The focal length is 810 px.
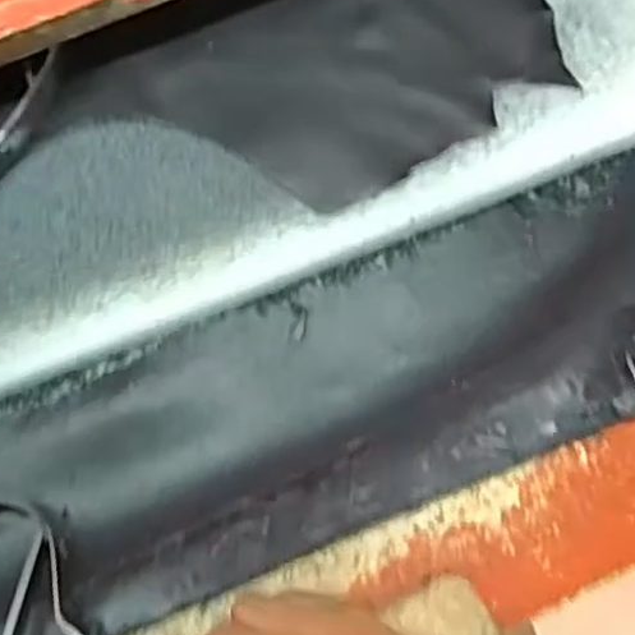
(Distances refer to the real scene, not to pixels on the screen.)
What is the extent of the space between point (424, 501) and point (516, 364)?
9.6 cm

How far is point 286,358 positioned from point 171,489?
0.332 ft

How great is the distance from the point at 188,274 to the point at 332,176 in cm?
10.2

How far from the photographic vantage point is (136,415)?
0.468 m

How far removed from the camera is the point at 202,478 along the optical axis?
460 mm

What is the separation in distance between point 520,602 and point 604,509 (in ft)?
0.226

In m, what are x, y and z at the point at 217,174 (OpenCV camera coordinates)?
(-0.059, -0.084, 0.470)

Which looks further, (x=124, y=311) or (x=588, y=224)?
(x=588, y=224)

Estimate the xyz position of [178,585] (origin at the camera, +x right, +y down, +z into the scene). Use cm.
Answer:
(-7.4, 14.0, 42.6)

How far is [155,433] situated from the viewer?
1.529ft

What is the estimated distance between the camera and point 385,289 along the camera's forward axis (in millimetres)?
500

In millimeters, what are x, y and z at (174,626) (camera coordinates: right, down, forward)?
(-76, 163, 430)

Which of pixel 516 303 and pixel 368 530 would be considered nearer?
pixel 368 530

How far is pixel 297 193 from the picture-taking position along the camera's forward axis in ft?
1.542

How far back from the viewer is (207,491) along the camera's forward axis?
17.98 inches

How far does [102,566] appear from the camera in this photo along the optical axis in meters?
0.436

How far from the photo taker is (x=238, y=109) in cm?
47.8

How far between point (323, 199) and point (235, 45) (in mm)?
113

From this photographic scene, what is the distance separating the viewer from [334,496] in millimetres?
449

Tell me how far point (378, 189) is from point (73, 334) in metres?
0.193

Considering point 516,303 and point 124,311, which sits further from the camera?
point 516,303
